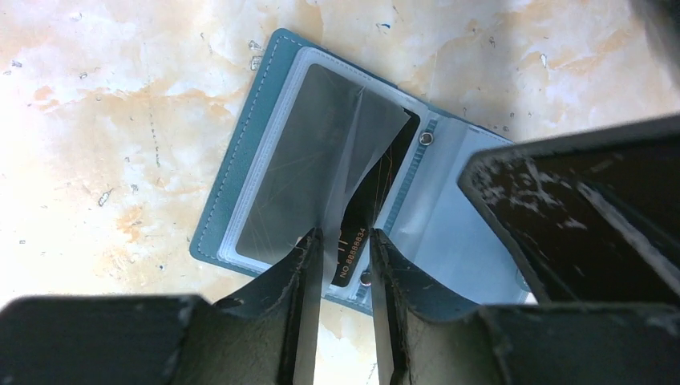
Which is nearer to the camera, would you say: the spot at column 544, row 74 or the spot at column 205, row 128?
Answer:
spot at column 205, row 128
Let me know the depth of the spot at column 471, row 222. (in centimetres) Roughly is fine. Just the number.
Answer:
16
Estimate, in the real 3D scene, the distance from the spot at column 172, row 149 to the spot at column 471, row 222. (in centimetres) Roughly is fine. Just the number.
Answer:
14
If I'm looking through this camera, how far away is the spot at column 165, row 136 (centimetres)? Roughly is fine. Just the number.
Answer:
14
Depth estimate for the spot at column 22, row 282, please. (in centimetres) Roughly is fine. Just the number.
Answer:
14
